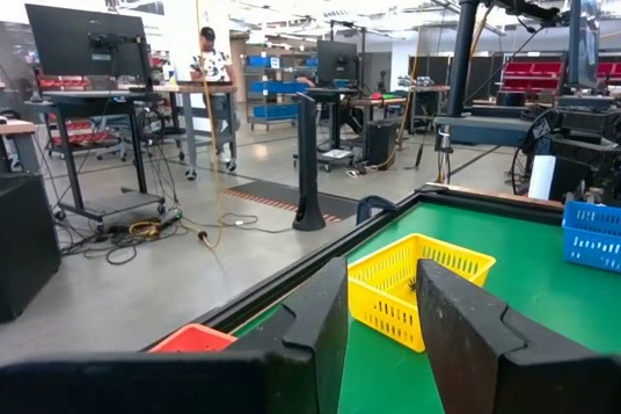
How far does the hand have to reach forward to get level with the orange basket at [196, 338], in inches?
5.7 inches.
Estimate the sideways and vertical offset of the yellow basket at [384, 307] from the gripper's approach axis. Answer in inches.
Right by 0.8 inches, down by 6.0 inches.
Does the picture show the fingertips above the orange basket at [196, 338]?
Yes.
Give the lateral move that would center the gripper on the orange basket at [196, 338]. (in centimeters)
Left by 13.1 centimeters.
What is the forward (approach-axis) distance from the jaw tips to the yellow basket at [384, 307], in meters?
0.206 meters.
